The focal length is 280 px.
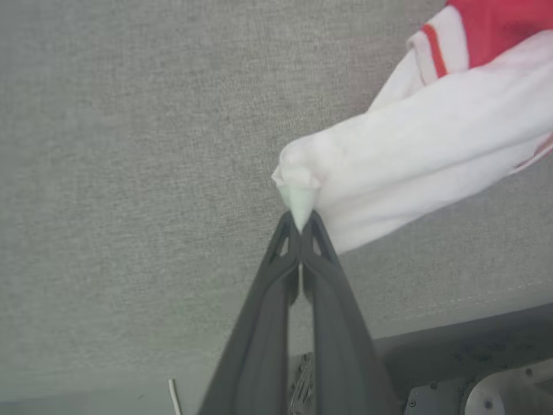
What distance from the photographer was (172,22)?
155mm

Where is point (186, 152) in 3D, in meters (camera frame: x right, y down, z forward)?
(-0.046, -0.028, 0.149)

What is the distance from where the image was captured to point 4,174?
0.530ft

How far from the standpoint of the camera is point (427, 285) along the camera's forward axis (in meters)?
0.142

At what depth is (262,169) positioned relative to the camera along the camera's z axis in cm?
14.5

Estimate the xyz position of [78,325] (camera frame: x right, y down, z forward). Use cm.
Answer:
(-10.3, 6.1, 15.7)

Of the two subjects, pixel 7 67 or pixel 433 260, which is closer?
pixel 433 260

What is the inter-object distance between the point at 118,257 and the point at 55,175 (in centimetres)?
5.5

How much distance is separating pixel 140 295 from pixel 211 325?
0.129 feet

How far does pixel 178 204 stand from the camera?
5.90 inches

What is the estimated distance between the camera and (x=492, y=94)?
0.331 feet

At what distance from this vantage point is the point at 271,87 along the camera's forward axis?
0.145 m

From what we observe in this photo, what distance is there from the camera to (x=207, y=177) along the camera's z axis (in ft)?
0.487

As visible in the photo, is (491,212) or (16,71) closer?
(491,212)

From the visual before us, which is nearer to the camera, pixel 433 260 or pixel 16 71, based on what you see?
pixel 433 260

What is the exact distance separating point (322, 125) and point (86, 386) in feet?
0.610

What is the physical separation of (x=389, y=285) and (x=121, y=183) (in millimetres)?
149

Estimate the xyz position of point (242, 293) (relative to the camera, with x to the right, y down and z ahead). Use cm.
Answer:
(-1.8, 4.4, 14.9)

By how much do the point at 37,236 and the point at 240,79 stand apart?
0.134 meters

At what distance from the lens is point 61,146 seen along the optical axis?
158 mm

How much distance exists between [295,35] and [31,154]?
0.154 meters
